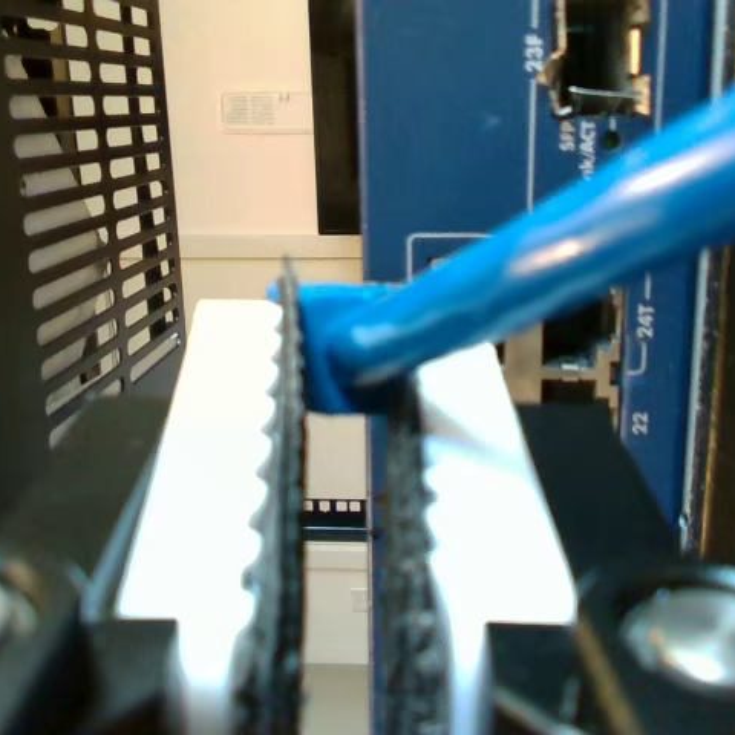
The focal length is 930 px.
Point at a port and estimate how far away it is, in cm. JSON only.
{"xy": [593, 75], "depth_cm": 12.0}
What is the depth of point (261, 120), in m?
2.528
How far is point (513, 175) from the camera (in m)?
0.123
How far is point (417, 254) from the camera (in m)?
0.127
